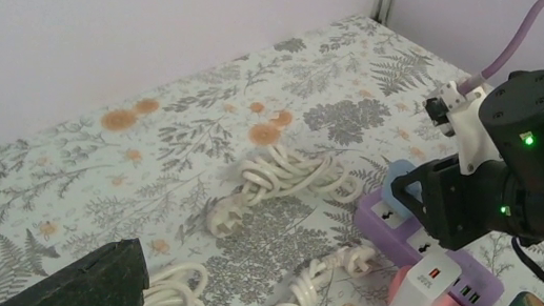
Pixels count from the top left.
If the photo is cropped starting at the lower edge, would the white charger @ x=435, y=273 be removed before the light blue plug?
Yes.
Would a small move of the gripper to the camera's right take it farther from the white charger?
No.
